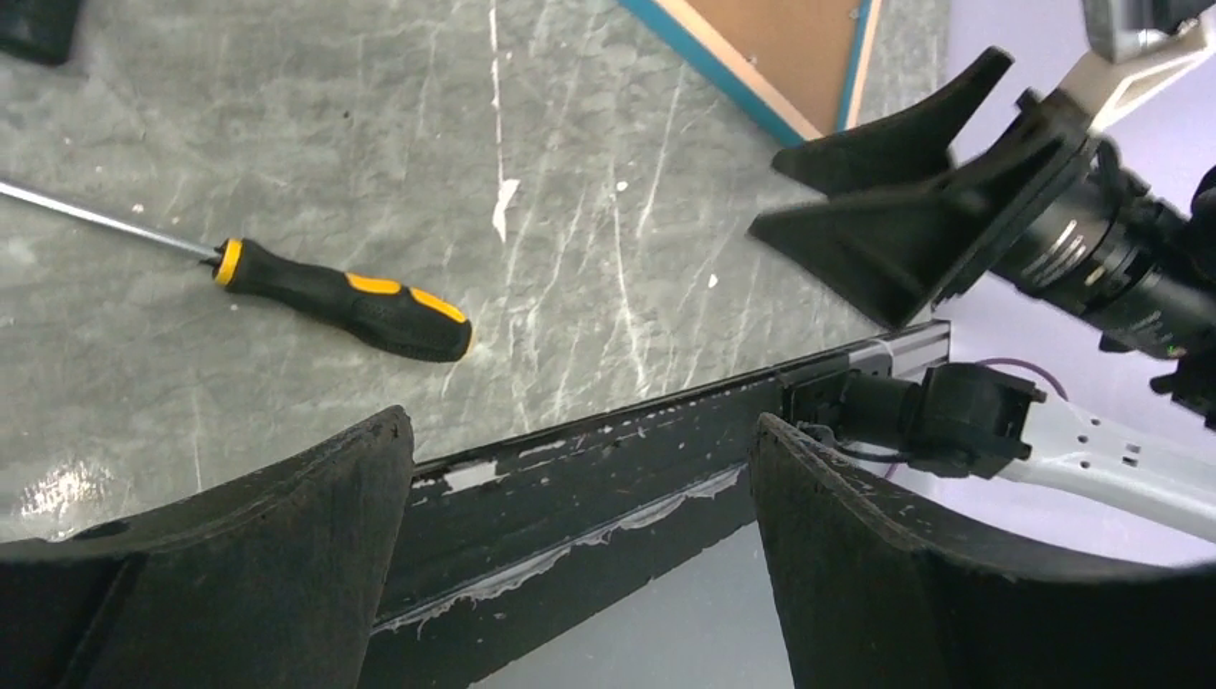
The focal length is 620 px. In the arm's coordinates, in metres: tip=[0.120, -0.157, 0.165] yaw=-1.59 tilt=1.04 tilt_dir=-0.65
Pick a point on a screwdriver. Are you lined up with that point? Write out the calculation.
Screwdriver: at (386, 312)
Where the gripper would land if lowered vertically: (327, 357)
Offset right in the picture ≈ 0.014 m
Offset up in the picture ≈ 0.019 m
Picture right, in the arm's axes = (cos(yaw), sin(yaw)) = (cos(-1.59), sin(-1.59)) = (-0.019, -1.000)
Picture up, in the arm's axes = (-sin(yaw), cos(yaw)) = (1.000, -0.019)
Move = offset right × picture right + offset up × picture up = 0.014 × (-0.019, -1.000) + 0.019 × (1.000, -0.019) = (0.019, -0.014) m
Target = tip + move = (0.120, -0.157) + (0.019, -0.014) = (0.139, -0.171) m
Length of the move = √(0.019² + (-0.014)²) = 0.024 m
Lined up (within 0.02 m)? 0.024 ≥ 0.02, so no
